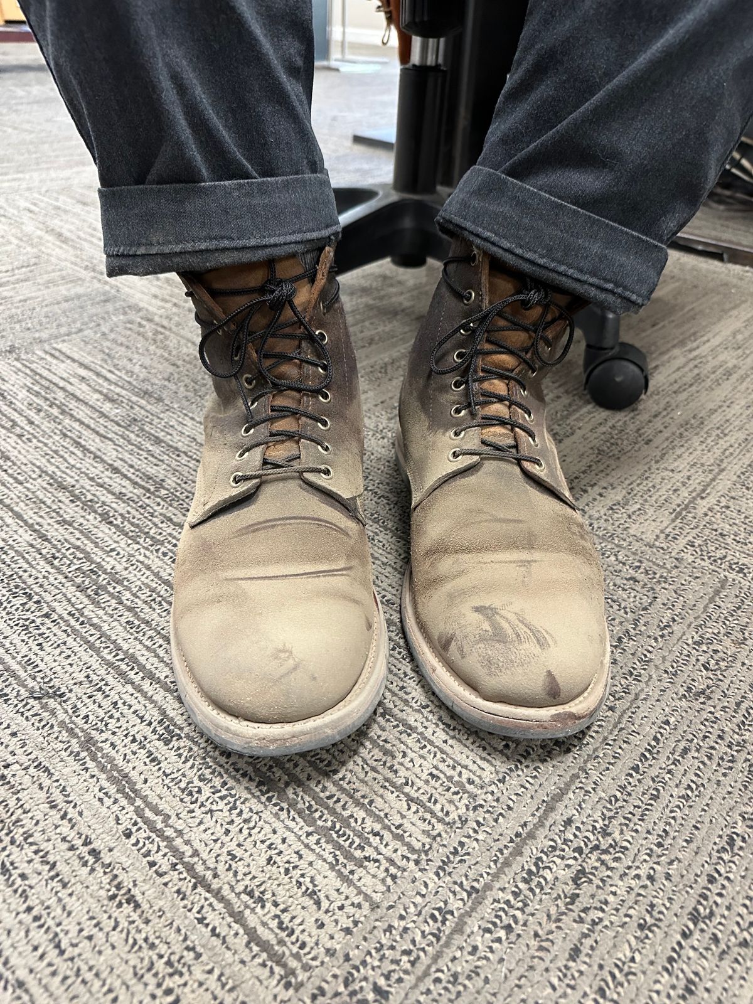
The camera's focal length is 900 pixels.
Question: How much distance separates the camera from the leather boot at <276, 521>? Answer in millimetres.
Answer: Around 563 mm

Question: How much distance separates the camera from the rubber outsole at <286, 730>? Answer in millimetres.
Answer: Around 489 mm

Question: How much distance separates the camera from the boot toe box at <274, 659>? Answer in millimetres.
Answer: Around 499 mm

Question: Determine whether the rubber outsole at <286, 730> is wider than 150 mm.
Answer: No

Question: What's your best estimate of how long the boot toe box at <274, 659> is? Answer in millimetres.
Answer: Around 103 mm

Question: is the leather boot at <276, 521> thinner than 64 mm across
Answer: No

